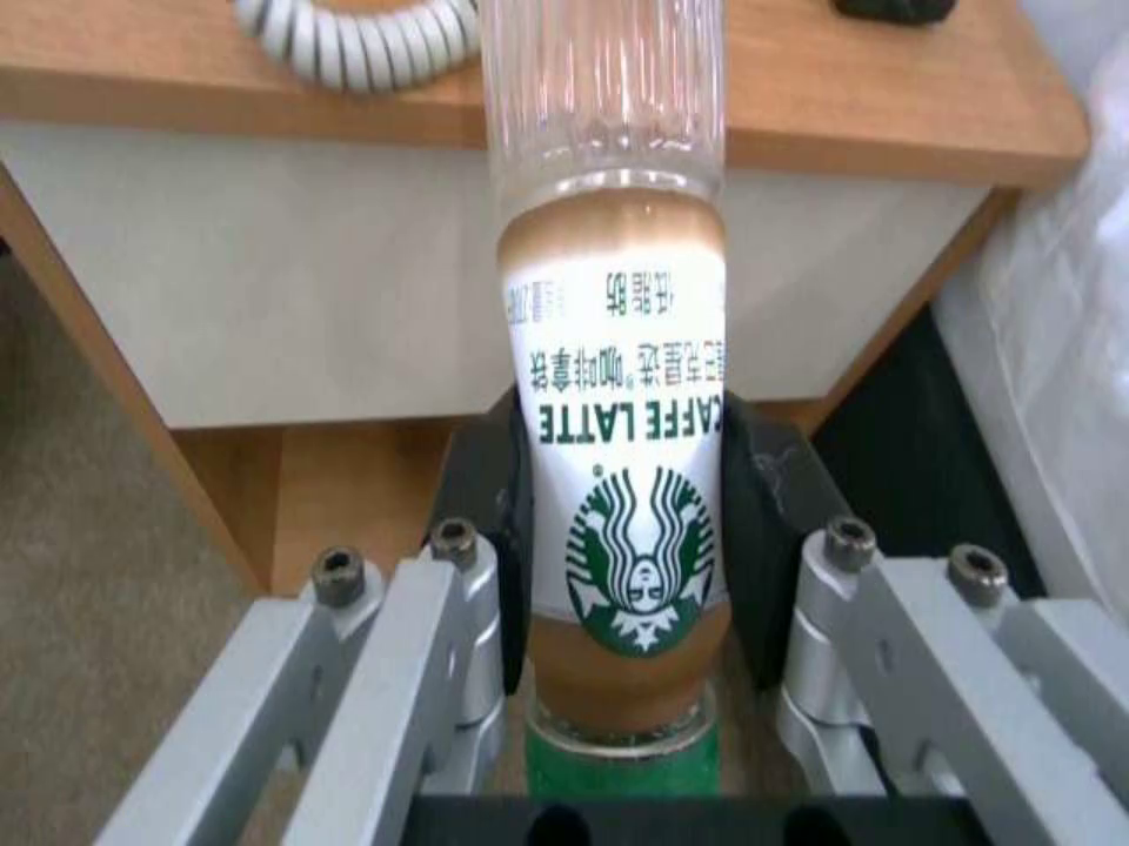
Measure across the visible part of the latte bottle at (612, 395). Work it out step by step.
Actual size ~ 3.9 cm
Opposite edges: (520, 398), (722, 393)
Size in the image = sqrt((722 - 520)**2 + (398 - 393)**2) = 202 px
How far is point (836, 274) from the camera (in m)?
0.278
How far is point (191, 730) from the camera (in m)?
0.061
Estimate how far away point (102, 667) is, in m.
0.487
